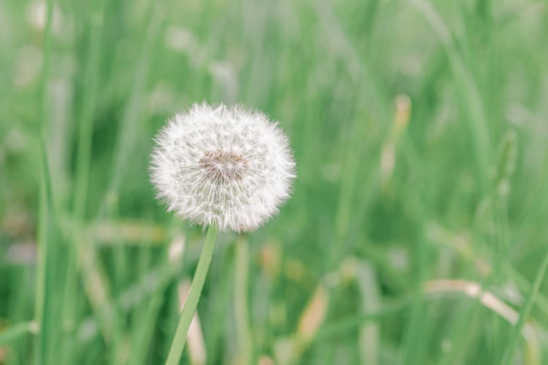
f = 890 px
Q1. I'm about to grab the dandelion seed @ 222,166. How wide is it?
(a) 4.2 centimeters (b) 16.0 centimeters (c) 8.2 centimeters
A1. a

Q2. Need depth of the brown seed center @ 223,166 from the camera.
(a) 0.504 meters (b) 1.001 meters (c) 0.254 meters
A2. c

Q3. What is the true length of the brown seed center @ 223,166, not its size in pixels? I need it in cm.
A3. 1.4 centimeters

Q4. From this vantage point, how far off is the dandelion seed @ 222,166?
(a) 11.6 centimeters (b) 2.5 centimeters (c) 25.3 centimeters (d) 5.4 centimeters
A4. c

